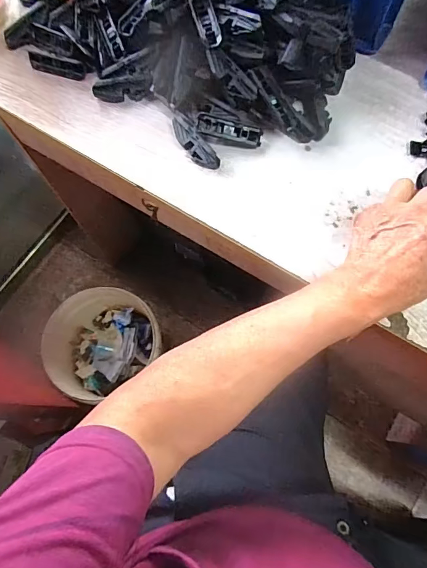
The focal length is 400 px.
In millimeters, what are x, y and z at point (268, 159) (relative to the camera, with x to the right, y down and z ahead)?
(61, -138, 438)

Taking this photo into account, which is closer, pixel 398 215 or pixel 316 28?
pixel 398 215

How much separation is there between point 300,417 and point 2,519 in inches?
15.96

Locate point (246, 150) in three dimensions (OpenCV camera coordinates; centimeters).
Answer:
(3.7, -15.0, 44.3)

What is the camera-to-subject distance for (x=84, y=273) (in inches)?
50.48

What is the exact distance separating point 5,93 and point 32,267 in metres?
0.827

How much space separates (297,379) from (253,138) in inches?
12.70

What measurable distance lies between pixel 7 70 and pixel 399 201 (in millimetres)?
475

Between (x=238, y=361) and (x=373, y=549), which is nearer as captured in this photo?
(x=238, y=361)

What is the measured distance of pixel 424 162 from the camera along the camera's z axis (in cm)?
42.6

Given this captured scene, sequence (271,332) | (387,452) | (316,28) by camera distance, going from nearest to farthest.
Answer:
(271,332) → (316,28) → (387,452)

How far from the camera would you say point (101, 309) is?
1081mm

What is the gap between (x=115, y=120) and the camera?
45.8 centimetres

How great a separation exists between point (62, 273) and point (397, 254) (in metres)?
1.126

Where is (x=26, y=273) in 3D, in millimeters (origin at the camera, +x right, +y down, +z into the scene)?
(-577, -33, 1221)

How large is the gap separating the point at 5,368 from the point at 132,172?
1074 millimetres

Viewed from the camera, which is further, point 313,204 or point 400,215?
point 313,204

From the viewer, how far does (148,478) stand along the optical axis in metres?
0.278

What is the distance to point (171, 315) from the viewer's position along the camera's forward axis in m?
1.158

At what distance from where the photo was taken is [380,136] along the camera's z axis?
44.0 cm

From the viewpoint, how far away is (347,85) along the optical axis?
0.465 meters

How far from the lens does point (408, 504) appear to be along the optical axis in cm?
101.9

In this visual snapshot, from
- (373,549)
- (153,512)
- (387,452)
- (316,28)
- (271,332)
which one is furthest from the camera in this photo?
(387,452)
